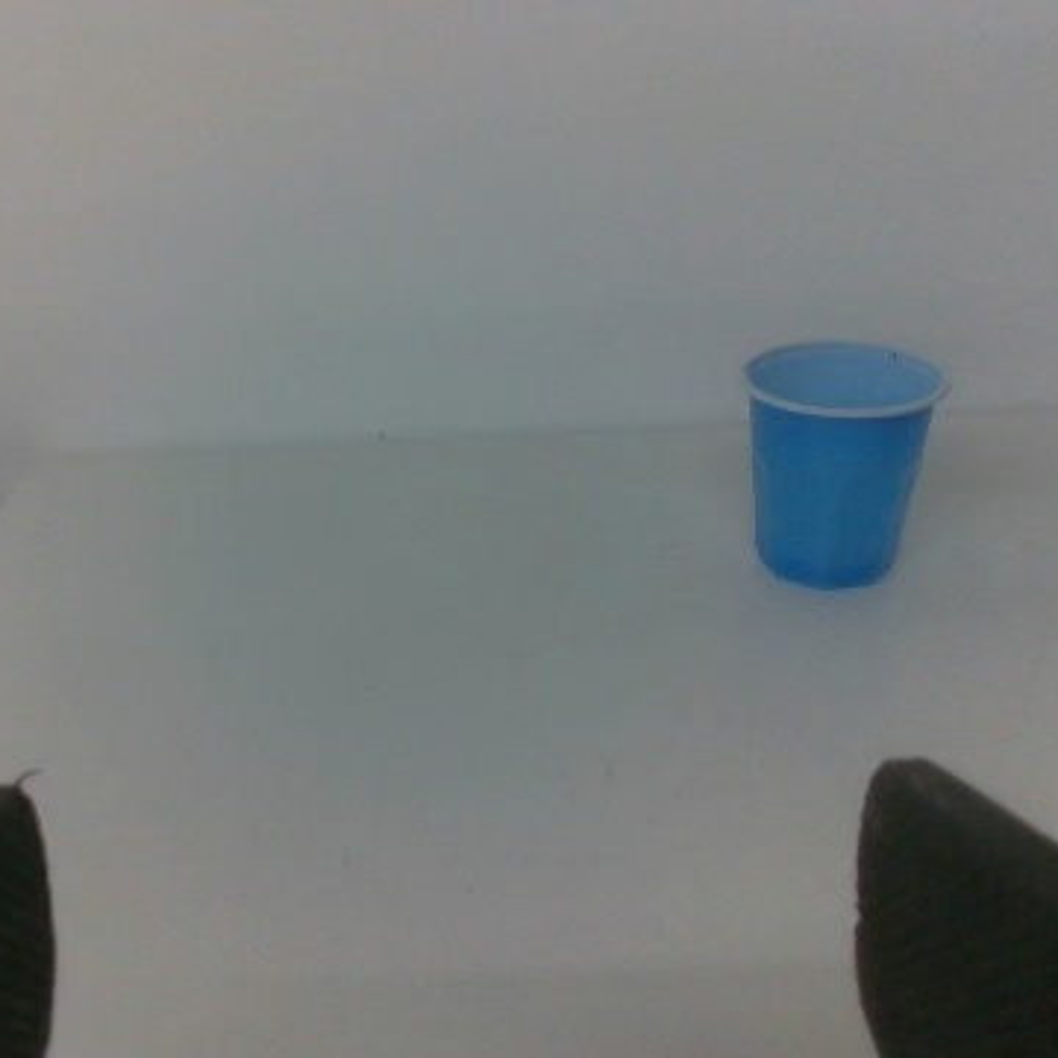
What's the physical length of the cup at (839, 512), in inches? approx. 3.7 inches
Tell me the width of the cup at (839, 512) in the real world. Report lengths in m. approx. 0.057 meters
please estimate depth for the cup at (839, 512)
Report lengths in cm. approx. 47.9 centimeters
